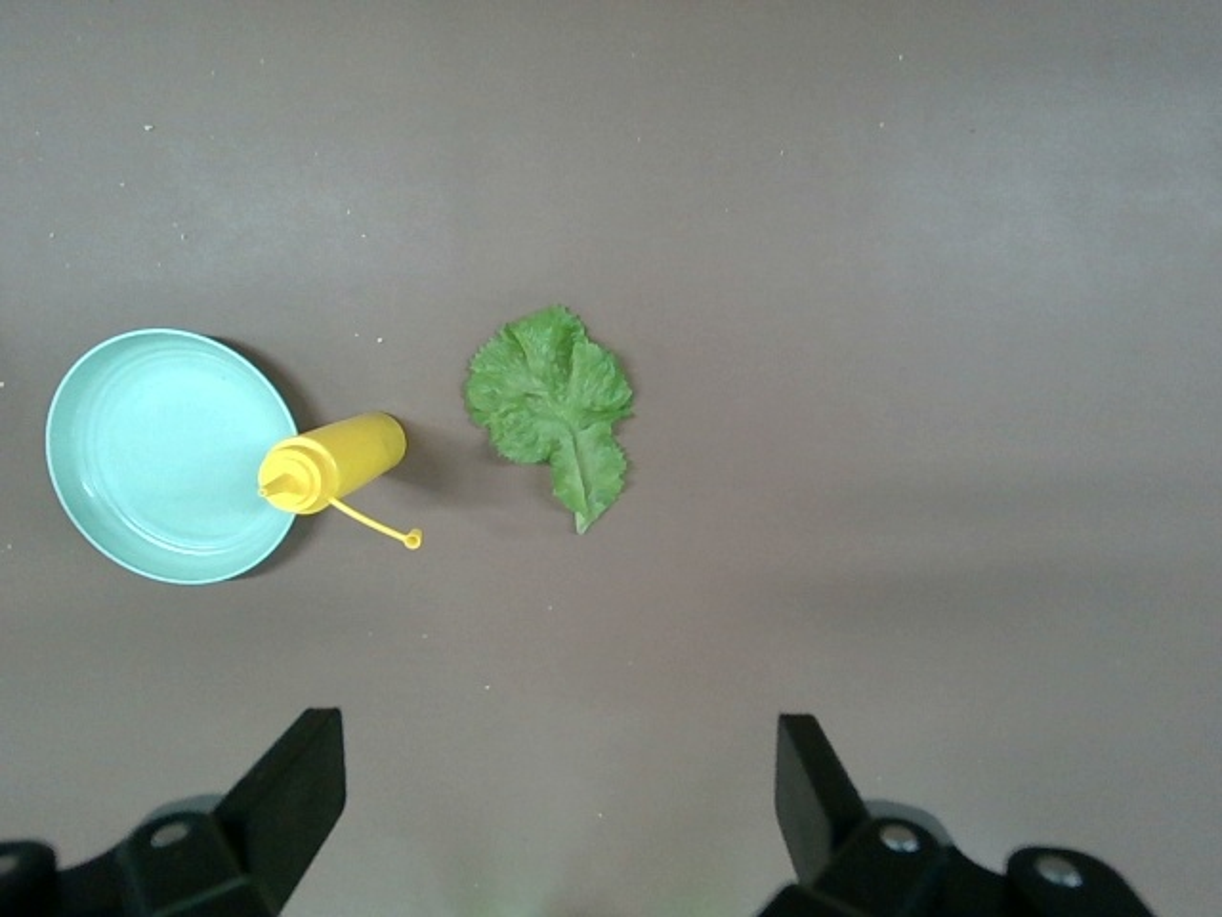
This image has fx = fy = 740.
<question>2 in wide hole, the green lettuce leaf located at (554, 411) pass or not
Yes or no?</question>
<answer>no</answer>
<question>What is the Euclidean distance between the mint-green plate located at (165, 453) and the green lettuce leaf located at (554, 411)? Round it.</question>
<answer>approx. 31 cm</answer>
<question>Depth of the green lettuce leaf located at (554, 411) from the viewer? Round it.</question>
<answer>approx. 56 cm</answer>
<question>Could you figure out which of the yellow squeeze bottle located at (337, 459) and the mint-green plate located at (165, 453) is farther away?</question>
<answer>the mint-green plate</answer>
